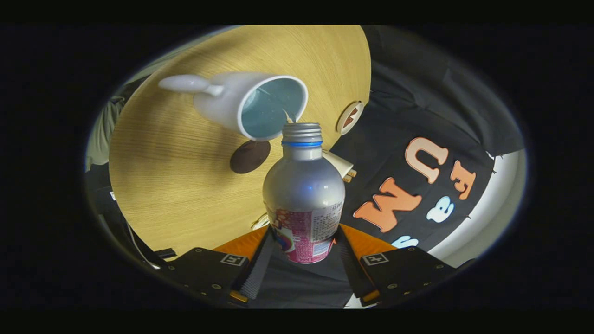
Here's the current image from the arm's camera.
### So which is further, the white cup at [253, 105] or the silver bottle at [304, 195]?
the white cup

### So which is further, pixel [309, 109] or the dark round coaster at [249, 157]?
pixel [309, 109]

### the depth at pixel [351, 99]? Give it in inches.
20.9 inches

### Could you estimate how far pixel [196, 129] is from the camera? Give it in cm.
15.3 centimetres

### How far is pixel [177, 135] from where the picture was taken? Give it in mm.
132 millimetres

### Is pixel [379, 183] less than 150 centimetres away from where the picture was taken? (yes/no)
yes

